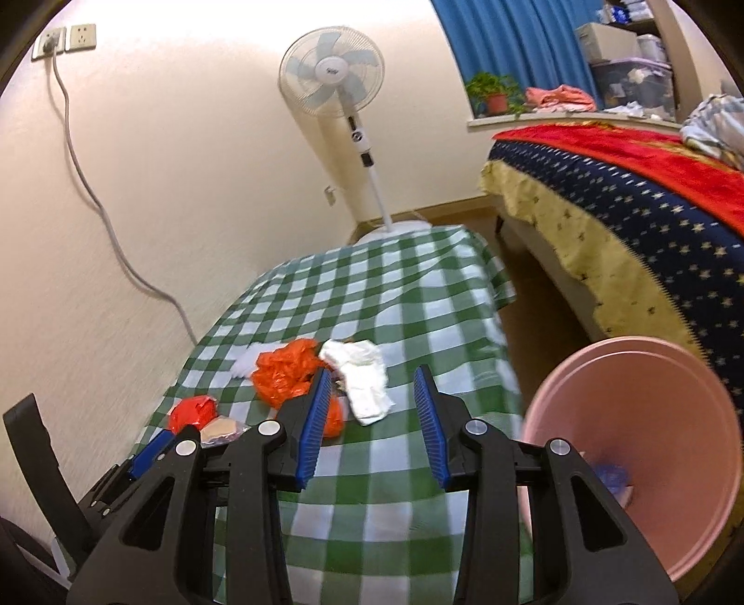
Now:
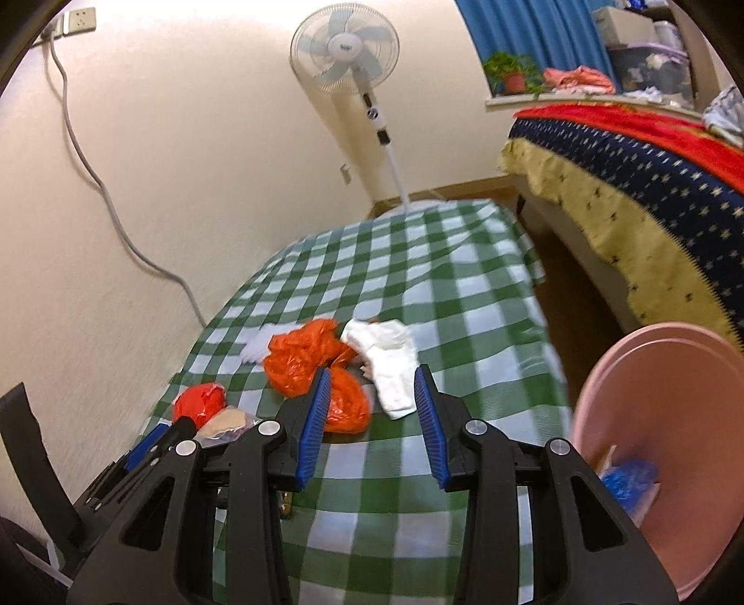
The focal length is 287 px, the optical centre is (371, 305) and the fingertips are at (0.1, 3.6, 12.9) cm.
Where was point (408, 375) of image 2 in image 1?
[376, 387]
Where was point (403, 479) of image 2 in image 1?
[372, 476]
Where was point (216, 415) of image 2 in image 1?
[210, 423]
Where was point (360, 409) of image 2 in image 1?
[334, 416]
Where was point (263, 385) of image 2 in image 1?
[252, 397]
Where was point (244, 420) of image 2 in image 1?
[235, 427]
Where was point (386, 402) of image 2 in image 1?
[357, 410]
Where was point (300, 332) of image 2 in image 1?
[284, 350]
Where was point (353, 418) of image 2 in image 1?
[328, 424]
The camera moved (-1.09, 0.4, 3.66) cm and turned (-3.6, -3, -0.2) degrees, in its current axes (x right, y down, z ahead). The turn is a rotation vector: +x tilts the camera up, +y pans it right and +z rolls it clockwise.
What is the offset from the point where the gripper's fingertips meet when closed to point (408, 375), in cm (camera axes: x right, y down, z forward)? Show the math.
Match in image 1: (376, 387)
Lens distortion: small
Without the rotation = (376, 387) rotated by (3.6, 3, 0.2) degrees = (391, 368)
Disparity in x = 391 - 408 = -17 px
Pixels from centre = 391 - 371 = 20 px
Depth = (focal length * move right - pixels from centre * move ahead) / disparity = (287 * (-1.09) - 20 * 3.66) / (-17) = (-312.83 - 73.2) / (-17) = -386.03 / (-17) = 22.7 cm
Right of the camera = (x - centre x) * depth / focal length = (408 - 371) * 22.7 / 287 = 2.9 cm
Down from the camera = (y - centre y) * depth / focal length = (375 - 305) * 22.7 / 287 = 5.5 cm
From the fingertips = (right, down, depth) - fingertips = (2.9, 5.5, 22.7) - (0.1, 3.6, 12.9) = (2.8, 1.9, 9.8) cm
Would the fingertips close on that exact spot? no
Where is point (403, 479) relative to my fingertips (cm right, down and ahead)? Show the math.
Match in image 1: (372, 476)
Lens distortion: large, but it has little effect on this depth
Without the rotation = (372, 476) rotated by (3.6, 3, 0.2) degrees = (386, 453)
Disparity in y = 453 - 479 = -26 px
Pixels from centre = 453 - 305 = 148 px
Depth = (focal length * move down - pixels from centre * move ahead) / disparity = (287 * 0.4 - 148 * 3.66) / (-26) = (114.8 - 541.68) / (-26) = -426.88 / (-26) = 16.4 cm
Right of the camera: about 2.1 cm
Down from the camera: about 11.5 cm
From the fingertips = (right, down, depth) - fingertips = (2.1, 11.5, 16.4) - (0.1, 3.6, 12.9) = (2.0, 7.9, 3.5) cm
Would the fingertips close on that exact spot? no
